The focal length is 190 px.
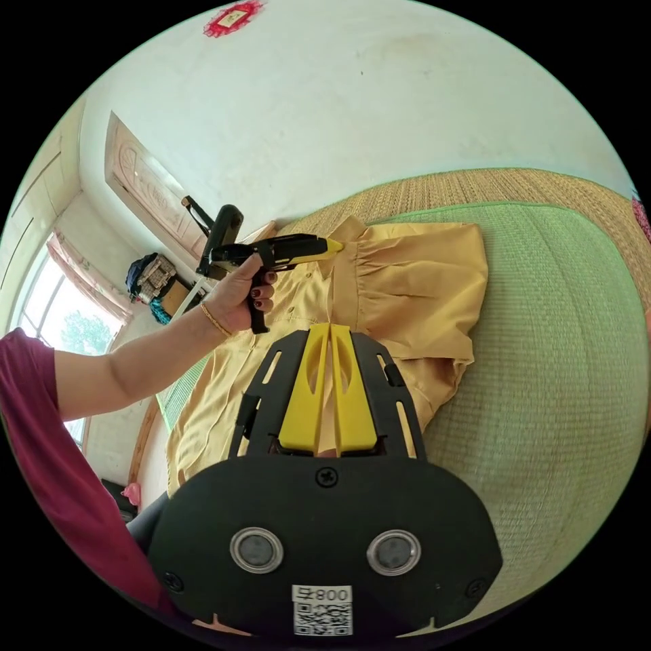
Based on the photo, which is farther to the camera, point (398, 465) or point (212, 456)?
point (212, 456)

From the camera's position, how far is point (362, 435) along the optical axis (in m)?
0.061

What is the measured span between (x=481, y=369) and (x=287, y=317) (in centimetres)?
35.5

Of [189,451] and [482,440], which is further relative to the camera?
[189,451]

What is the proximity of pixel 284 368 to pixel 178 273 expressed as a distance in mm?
2911

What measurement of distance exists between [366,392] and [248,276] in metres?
0.187

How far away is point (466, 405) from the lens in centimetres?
15.5

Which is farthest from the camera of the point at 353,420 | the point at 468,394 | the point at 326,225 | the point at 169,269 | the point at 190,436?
the point at 169,269

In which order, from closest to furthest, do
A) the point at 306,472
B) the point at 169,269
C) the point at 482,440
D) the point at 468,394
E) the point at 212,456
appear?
1. the point at 306,472
2. the point at 482,440
3. the point at 468,394
4. the point at 212,456
5. the point at 169,269

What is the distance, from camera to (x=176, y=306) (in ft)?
6.633

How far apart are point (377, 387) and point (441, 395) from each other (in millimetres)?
130

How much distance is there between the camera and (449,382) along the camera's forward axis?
0.541 ft

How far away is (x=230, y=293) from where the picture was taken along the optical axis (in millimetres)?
206

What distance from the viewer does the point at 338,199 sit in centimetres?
68.9

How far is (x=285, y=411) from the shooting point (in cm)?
6.8

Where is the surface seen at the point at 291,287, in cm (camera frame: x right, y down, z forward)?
(-9.4, -10.8, 47.0)

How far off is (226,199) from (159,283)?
1650mm

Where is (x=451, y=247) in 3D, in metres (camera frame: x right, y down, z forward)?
(0.195, -0.130, 0.245)

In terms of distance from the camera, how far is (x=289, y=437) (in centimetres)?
6.0

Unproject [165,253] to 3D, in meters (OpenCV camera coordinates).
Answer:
(-1.964, -0.919, 1.669)

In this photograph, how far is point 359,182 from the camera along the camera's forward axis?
1.948 feet

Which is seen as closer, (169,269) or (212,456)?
(212,456)

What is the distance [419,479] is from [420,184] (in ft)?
2.259
